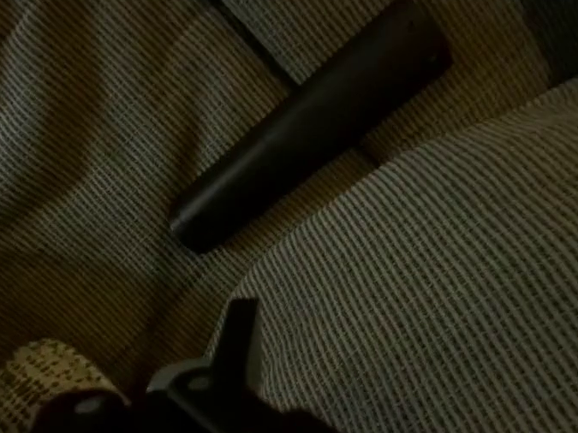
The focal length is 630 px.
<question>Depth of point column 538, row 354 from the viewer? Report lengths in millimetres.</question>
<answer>The z-distance from the camera to point column 538, row 354 is 262 mm.</answer>
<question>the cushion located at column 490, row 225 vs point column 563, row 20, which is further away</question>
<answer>Checking the cushion located at column 490, row 225 against point column 563, row 20, the farther from the camera turns out to be point column 563, row 20.</answer>
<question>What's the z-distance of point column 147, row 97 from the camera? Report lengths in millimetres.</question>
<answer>From where the picture was taken, point column 147, row 97 is about 464 mm away.</answer>
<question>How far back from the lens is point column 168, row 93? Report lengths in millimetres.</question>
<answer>Point column 168, row 93 has a depth from the camera of 465 mm.</answer>
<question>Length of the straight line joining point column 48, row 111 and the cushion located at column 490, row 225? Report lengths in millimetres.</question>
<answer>The distance from point column 48, row 111 to the cushion located at column 490, row 225 is 315 mm.</answer>
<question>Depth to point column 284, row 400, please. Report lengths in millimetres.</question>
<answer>The distance between the camera and point column 284, row 400 comes out to 328 mm.</answer>
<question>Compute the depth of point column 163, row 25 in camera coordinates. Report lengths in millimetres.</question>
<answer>The distance from the camera to point column 163, row 25 is 457 mm.</answer>
